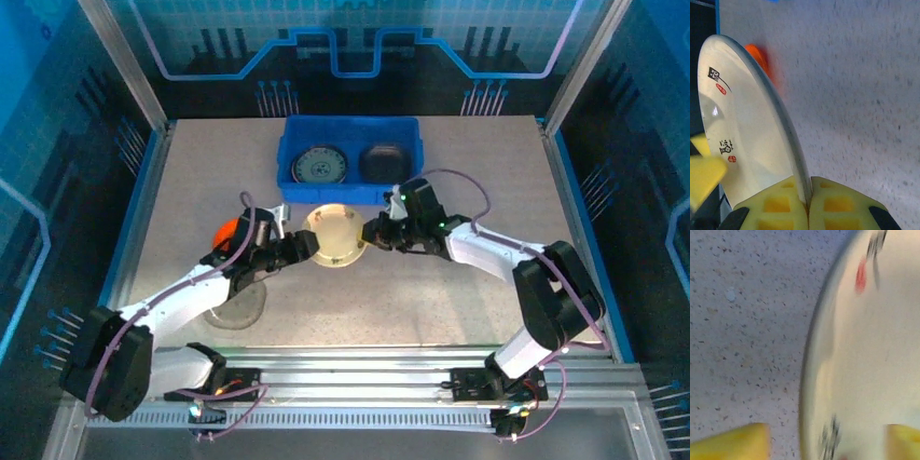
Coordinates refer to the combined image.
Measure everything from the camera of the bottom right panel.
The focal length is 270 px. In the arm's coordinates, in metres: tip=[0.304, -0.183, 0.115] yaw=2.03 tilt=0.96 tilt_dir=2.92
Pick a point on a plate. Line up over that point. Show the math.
Plate: at (905, 334)
Where the gripper would land: (825, 438)
Gap right in the image ≈ 0.042 m
Gap up in the image ≈ 0.043 m
Image right, in the arm's axes = (cos(yaw), sin(yaw)) = (cos(2.03), sin(2.03)) = (-0.443, 0.896)
Image up, in the arm's axes = (-sin(yaw), cos(yaw)) = (-0.896, -0.443)
Move = gap right × image right + gap up × image up = 0.042 × (-0.443, 0.896) + 0.043 × (-0.896, -0.443) = (-0.057, 0.019) m
New position = tip + move = (0.304, -0.183) + (-0.057, 0.019) = (0.247, -0.164) m
Distance to move = √((-0.057)² + 0.019²) = 0.060 m
Lined up to begin with (within 0.02 m)? 0.060 ≥ 0.02, so no
